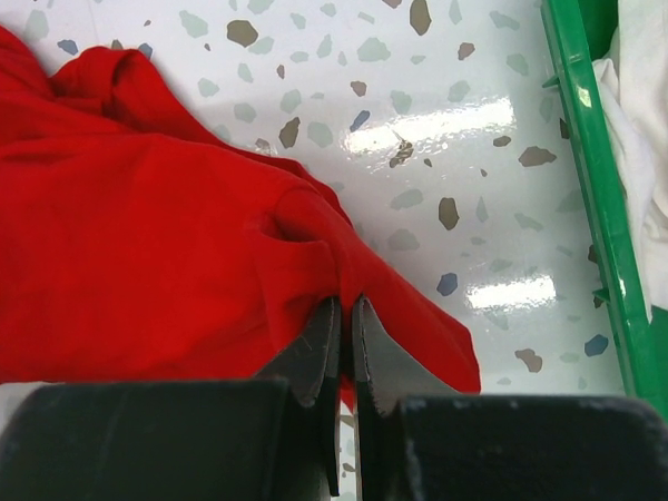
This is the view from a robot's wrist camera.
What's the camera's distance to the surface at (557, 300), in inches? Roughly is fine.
11
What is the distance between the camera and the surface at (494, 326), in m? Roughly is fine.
0.28
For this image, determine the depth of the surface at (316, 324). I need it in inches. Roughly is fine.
4
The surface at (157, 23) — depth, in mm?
291
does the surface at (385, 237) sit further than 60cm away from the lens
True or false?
false
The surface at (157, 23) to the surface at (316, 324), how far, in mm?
269
